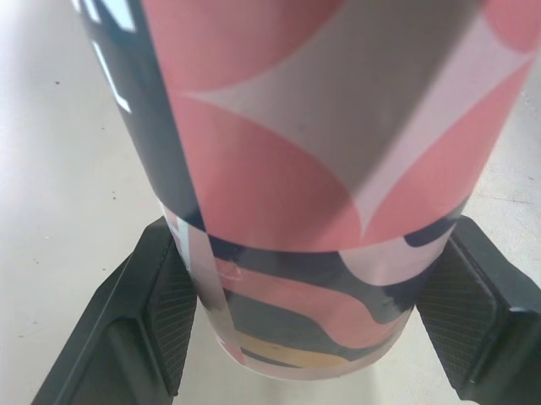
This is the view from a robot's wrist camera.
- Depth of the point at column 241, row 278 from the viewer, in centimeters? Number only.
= 5.8
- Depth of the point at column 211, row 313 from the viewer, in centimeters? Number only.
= 7.3
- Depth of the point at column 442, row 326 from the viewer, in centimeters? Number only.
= 7.0
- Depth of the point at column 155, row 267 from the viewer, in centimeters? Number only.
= 6.3
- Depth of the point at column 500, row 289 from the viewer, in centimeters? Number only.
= 5.7
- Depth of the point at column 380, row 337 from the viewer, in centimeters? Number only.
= 7.2
